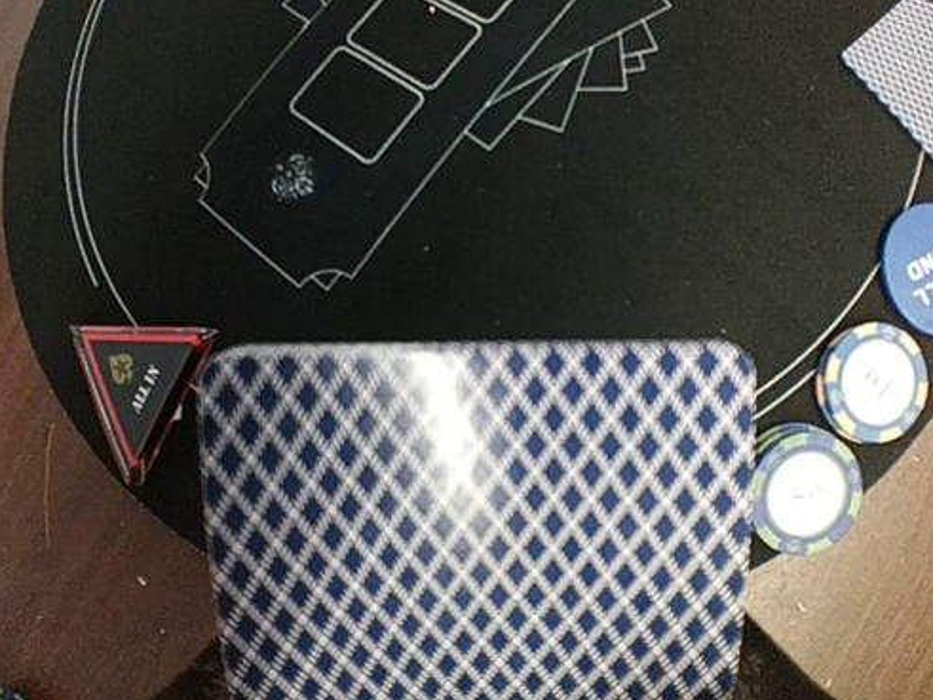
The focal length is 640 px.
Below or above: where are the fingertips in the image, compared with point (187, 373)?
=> below
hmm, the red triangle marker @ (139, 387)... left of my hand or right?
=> left
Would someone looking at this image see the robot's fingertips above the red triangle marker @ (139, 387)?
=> no
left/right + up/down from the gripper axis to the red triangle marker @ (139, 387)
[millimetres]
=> left 133, down 41
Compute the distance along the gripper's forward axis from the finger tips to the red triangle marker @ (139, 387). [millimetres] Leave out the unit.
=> 114
